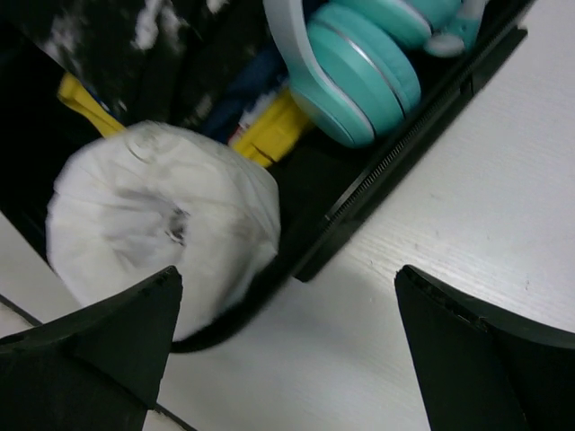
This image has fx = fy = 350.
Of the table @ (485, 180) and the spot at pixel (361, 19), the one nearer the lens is the spot at pixel (361, 19).
